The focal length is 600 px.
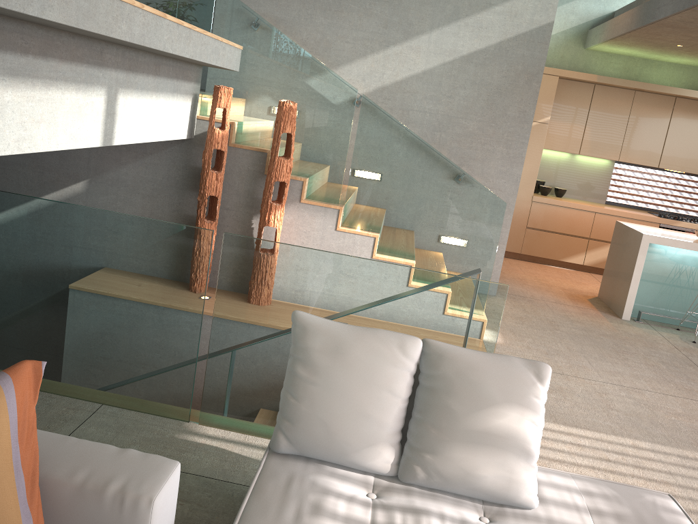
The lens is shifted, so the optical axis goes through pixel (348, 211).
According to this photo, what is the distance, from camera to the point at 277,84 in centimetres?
480

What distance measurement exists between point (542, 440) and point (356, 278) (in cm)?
156

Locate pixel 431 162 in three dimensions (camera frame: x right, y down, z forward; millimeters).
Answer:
(650, -390, 4768)

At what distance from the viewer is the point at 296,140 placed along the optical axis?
4.85m

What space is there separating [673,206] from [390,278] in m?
7.36

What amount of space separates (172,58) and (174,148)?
3.08 feet

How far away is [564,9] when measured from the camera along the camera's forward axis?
8227 millimetres

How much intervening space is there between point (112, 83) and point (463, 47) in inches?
142

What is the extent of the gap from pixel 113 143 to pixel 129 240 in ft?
2.98

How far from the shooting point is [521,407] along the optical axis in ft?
6.80

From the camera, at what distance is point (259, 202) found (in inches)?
192

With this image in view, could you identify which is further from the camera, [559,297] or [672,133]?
[672,133]

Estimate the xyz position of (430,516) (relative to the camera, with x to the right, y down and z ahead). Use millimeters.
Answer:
(260, 974, 1924)

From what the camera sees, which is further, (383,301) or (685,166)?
(685,166)

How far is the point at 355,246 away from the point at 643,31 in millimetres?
4129

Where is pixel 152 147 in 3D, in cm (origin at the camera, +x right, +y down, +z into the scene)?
(-160, -52, 489)

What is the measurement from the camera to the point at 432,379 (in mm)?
2133

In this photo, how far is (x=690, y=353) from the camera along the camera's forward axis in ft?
17.7

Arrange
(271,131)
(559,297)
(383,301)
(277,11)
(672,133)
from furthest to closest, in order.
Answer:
(672,133), (559,297), (277,11), (271,131), (383,301)

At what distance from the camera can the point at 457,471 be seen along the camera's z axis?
2049 mm

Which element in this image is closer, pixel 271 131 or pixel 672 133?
pixel 271 131

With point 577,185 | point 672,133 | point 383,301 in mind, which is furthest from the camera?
point 577,185

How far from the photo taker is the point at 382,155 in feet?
15.7
